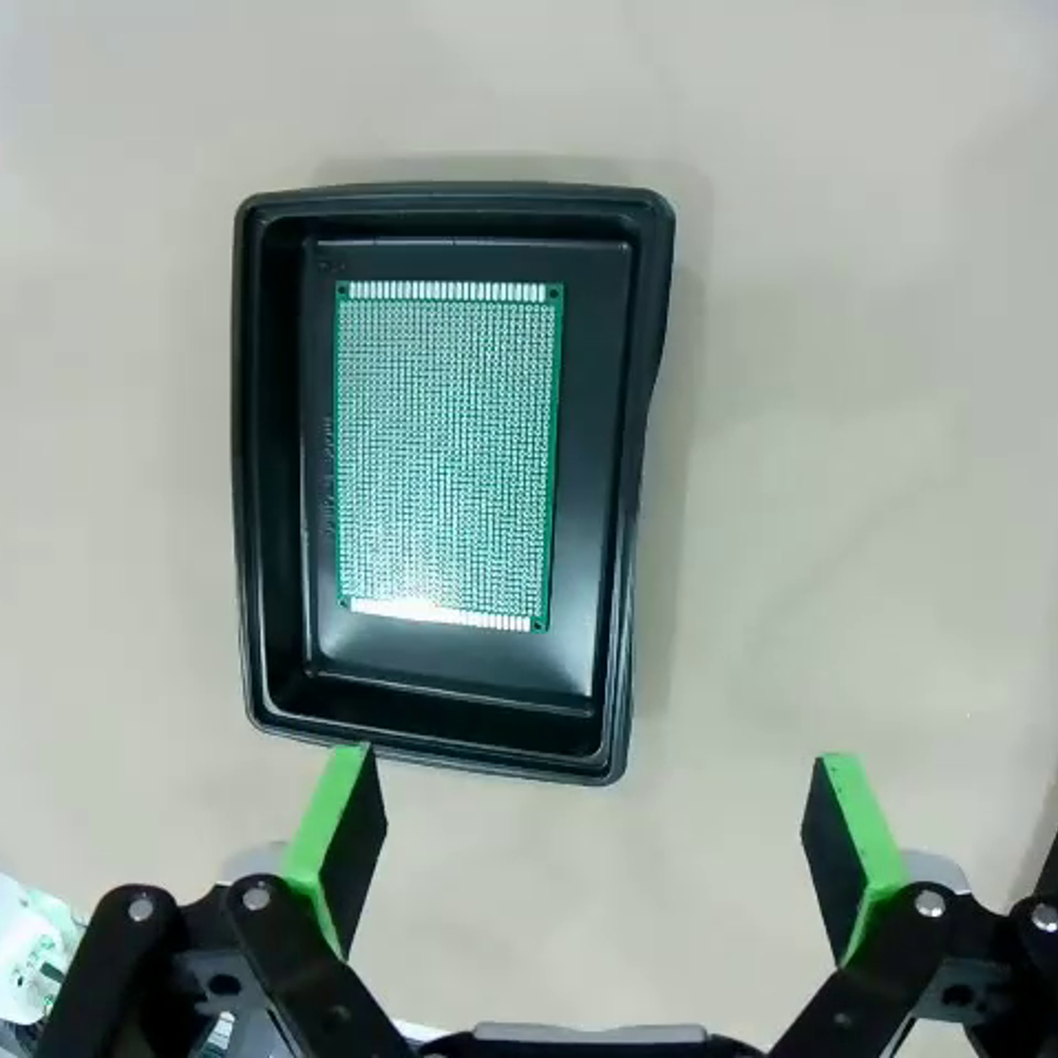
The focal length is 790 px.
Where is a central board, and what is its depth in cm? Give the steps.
Location: (447, 456)
Endpoints: (436, 621), (450, 281)
Apparent size = √((450 - 436)² + (621 - 281)²) = 340 px
True size ≈ 12.0 cm
Depth = focal length · true size / apparent size = 790 · 12.0 / 340 = 27.9 cm
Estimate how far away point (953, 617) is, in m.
0.255
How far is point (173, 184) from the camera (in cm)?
25.2
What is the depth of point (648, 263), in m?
0.213
